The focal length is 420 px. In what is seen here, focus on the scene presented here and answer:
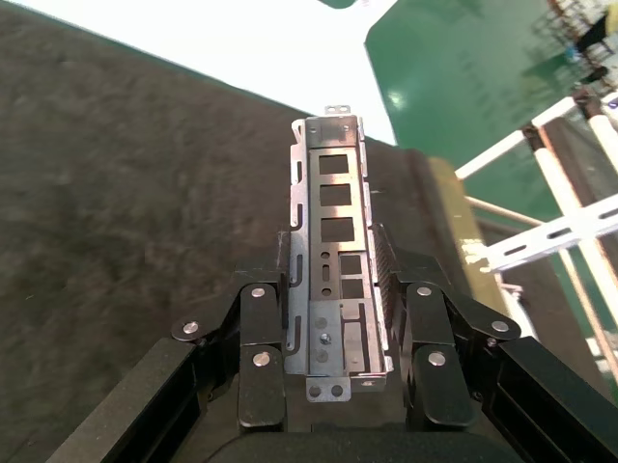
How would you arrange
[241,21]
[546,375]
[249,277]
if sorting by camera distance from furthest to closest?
1. [241,21]
2. [249,277]
3. [546,375]

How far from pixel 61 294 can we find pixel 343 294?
0.109 meters

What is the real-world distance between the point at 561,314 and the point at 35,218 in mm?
1414

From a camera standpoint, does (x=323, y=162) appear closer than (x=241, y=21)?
Yes

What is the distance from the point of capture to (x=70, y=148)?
0.624 feet

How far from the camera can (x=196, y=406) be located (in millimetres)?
103

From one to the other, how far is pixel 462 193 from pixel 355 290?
0.840 ft

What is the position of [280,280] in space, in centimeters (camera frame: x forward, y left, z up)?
(13.1, 0.9, -1.5)

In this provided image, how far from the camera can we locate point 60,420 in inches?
5.58

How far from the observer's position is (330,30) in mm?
621

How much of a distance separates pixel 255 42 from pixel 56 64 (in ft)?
1.085

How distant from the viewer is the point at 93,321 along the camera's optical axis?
16.3 cm

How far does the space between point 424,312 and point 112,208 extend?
14.6cm

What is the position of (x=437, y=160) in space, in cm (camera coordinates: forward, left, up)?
(37.3, -11.4, 6.3)

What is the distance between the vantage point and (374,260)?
0.513 ft

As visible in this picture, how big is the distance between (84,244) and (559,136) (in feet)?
3.041

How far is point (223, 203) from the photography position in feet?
0.745

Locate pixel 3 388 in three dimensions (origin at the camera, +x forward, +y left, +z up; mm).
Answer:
(137, 101, -52)

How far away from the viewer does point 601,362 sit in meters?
1.235

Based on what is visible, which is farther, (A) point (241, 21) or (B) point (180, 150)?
(A) point (241, 21)

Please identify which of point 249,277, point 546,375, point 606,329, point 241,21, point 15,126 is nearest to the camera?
point 546,375

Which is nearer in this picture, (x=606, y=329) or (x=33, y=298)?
(x=33, y=298)

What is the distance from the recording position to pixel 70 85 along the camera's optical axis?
204mm
